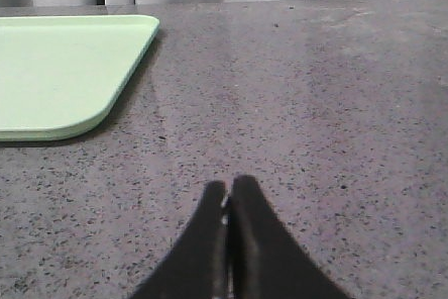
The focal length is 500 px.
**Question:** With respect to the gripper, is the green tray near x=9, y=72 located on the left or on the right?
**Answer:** left

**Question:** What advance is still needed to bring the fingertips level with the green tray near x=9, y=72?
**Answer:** about 318 mm

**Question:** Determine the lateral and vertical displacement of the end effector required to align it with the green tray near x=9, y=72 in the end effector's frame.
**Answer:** left by 199 mm, down by 78 mm

